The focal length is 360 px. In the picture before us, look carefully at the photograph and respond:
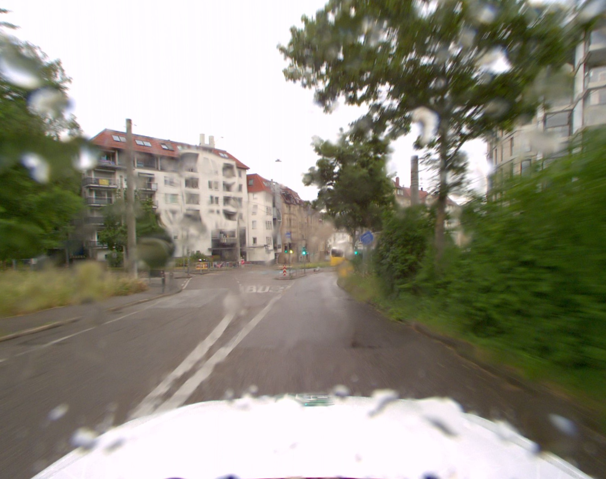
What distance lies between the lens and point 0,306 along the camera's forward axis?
10.0 meters

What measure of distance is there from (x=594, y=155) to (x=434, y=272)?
20.7 feet

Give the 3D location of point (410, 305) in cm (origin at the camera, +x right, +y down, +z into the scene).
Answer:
(275, 168, 916)

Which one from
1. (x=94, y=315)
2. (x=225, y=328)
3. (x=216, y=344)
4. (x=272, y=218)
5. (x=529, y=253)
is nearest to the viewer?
(x=529, y=253)

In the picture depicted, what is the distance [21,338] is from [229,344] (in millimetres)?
5252

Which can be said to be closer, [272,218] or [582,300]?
[582,300]

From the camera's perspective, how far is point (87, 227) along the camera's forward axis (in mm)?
52435

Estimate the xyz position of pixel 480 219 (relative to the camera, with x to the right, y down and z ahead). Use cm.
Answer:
(310, -33, 635)

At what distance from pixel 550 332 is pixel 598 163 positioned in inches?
79.6

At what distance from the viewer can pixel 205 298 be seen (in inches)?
620

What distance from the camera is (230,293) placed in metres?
17.8

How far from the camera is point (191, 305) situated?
13.4 m

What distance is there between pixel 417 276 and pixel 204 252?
190 feet

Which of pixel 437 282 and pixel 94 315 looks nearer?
pixel 437 282

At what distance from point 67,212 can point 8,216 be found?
2.14 m

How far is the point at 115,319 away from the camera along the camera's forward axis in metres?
10.4

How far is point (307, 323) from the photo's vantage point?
8.97 m

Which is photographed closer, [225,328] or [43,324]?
[225,328]

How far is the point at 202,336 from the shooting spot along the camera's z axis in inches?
293

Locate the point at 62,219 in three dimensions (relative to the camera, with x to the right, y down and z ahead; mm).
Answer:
(-10247, -827, 15114)

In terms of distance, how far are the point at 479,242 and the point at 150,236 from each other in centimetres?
4607

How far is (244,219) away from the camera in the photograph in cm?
7108

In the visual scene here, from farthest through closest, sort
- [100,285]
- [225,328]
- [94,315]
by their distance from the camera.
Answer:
[100,285] → [94,315] → [225,328]
